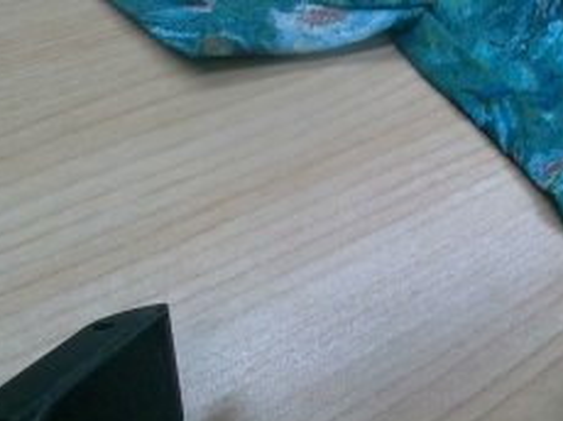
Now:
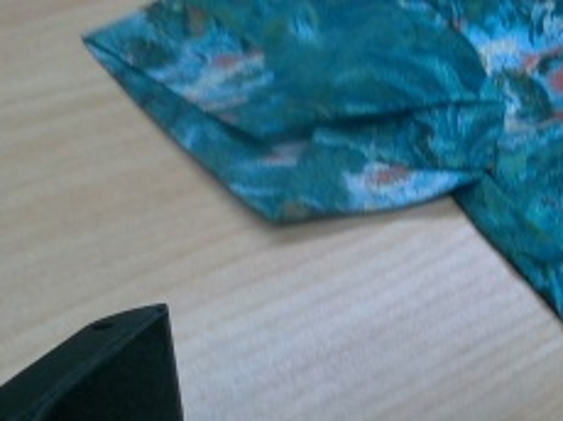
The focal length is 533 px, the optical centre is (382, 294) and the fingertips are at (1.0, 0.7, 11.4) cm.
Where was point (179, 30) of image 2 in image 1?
out of view
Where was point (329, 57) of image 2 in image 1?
out of view
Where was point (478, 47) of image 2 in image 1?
out of view
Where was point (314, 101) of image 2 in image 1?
out of view
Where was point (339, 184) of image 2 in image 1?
[266, 21]
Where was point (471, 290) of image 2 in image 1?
[408, 127]
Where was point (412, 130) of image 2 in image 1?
out of view
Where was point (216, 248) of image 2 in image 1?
[134, 92]
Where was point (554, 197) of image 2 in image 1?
[503, 38]
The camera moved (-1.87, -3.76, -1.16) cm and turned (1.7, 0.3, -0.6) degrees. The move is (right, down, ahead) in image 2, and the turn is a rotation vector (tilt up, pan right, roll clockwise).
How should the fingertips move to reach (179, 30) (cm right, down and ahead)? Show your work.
In image 1: out of view, so can't triangulate
Estimated depth ≈ 20.3 cm
Right of the camera ≈ -7.8 cm
Down from the camera ≈ -10.2 cm
From the fingertips = (right, down, depth) − fingertips = (-7.8, -10.2, 20.3) − (1.0, 0.7, 11.4) = (-8.8, -10.9, 8.9) cm
Between the fingers? no
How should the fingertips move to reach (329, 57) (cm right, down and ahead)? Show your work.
In image 1: out of view, so can't triangulate
Estimated depth ≈ 19.4 cm
Right of the camera = (x − centre x) × depth ÷ focal length = (329 − 382) × 19.4 ÷ 533 = -1.9 cm
Down from the camera = (y − centre y) × depth ÷ focal length = (57 − 294) × 19.4 ÷ 533 = -8.6 cm
From the fingertips = (right, down, depth) − fingertips = (-1.9, -8.6, 19.4) − (1.0, 0.7, 11.4) = (-2.9, -9.3, 8.0) cm
Between the fingers? no
